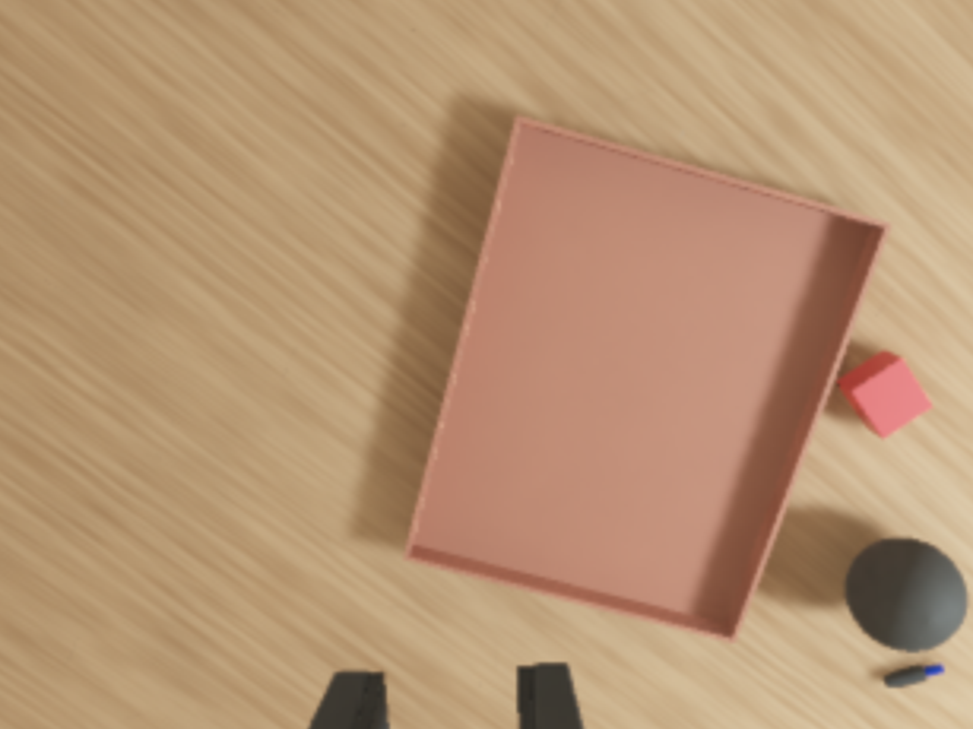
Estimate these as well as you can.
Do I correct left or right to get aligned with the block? Right.
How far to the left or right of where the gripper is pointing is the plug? 22.5 cm to the right.
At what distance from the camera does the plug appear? Approx. 44.5 cm.
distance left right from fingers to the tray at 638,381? 7.2 cm to the right.
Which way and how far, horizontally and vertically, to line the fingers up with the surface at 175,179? 15.3 cm to the left, then 7.0 cm up.
